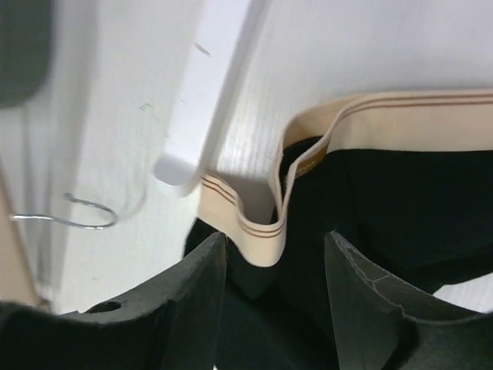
the black fabric located at [433, 210] is the destination; in depth from the camera, the hook located at [70, 198] goes closer
Horizontal move in the image needed to bring the beige waistband located at [431, 121] to the hook located at [70, 198]: left.
The horizontal direction the hook located at [70, 198] must move in the image to reach the black fabric located at [433, 210] is right.
Vertical direction of the beige waistband located at [431, 121] from the hook located at [70, 198] in the frame: up
The beige waistband located at [431, 121] is the target; the vertical direction the black fabric located at [433, 210] needs to travel in the image is up.
